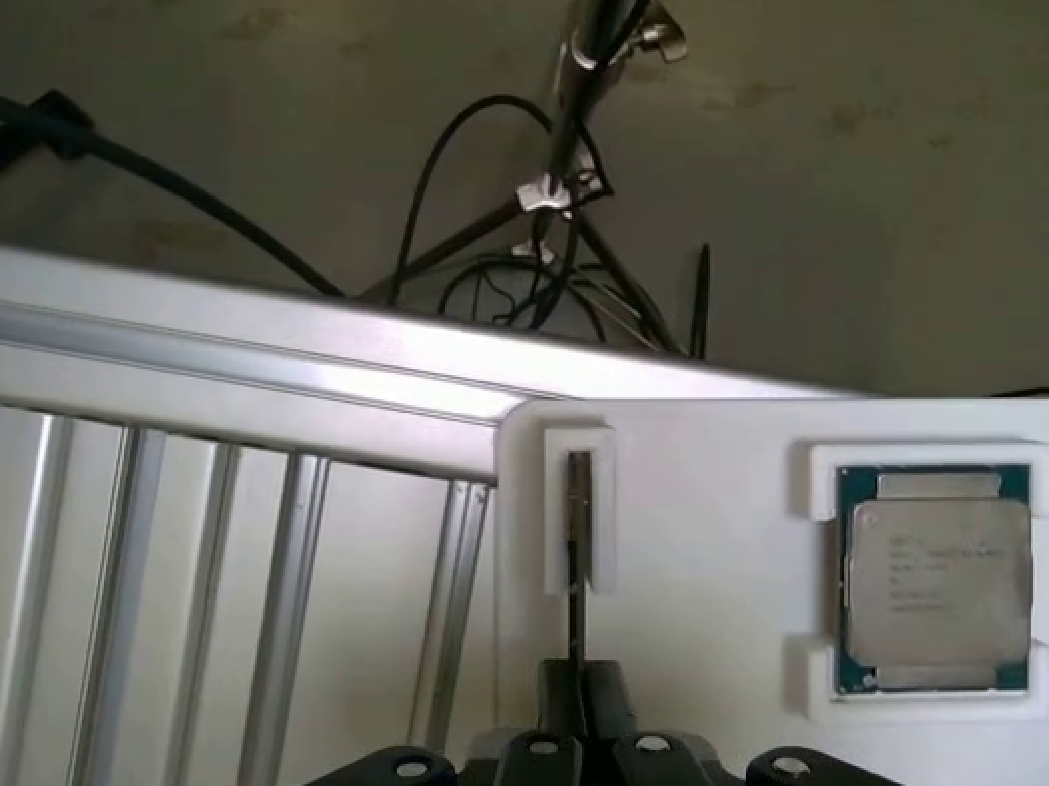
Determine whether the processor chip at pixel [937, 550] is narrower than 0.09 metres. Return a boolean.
True
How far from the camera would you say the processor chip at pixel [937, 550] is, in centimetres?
Around 17.8 centimetres
